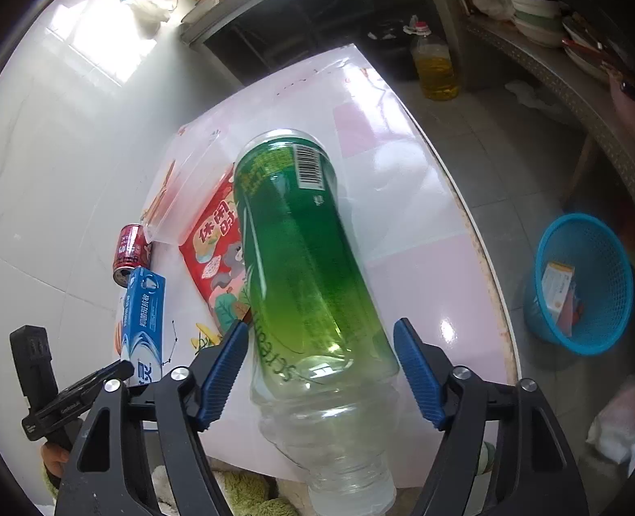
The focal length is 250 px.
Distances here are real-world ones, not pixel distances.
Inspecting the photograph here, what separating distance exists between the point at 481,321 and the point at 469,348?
0.69 inches

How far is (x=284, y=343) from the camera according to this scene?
10.4 centimetres

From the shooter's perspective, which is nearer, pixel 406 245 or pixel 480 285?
pixel 480 285

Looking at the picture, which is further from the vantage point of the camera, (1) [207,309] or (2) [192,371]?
(1) [207,309]

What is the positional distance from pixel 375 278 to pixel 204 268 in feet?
0.618

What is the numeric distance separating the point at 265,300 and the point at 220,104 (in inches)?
24.96

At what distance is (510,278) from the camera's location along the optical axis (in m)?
0.486

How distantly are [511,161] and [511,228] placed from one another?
0.249m

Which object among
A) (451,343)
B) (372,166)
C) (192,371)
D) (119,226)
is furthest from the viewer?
(119,226)

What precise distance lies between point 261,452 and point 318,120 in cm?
34.8

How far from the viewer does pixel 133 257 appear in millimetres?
317

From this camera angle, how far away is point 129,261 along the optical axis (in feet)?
1.018

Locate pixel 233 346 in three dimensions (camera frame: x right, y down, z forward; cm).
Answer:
(-3.5, 3.6, 9.5)

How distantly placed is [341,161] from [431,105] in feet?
2.977

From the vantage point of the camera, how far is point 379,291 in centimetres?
16.1

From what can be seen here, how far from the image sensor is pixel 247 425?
0.544ft

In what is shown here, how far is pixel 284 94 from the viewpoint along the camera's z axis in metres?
0.360

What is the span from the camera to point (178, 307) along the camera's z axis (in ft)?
0.893

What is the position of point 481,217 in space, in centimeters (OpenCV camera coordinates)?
(45.3, -11.3, 57.8)

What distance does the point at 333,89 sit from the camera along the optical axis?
0.292 m

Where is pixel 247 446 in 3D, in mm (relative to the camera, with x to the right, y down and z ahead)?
(-59, 156, 158)

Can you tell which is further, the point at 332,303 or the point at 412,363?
the point at 332,303

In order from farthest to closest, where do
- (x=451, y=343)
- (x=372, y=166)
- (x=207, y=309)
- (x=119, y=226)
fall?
(x=119, y=226), (x=207, y=309), (x=372, y=166), (x=451, y=343)
